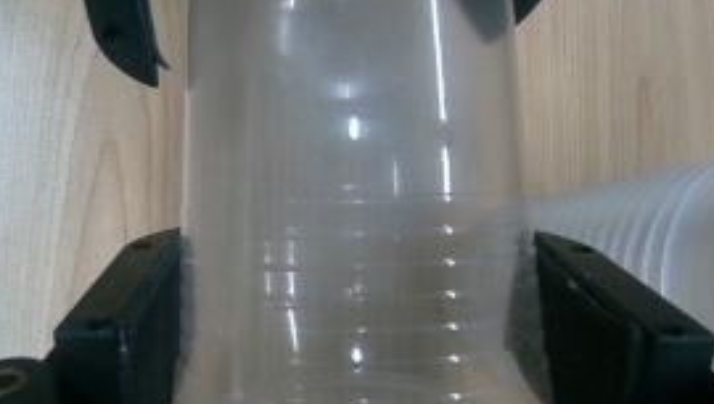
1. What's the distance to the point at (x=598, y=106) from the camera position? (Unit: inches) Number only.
10.3
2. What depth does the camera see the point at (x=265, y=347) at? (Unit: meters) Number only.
0.091
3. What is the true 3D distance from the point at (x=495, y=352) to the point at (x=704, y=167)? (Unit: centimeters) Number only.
9.0
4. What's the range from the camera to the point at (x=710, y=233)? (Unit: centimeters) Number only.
13.5
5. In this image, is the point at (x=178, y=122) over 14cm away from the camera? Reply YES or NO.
YES.
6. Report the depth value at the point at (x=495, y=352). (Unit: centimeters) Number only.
9.3
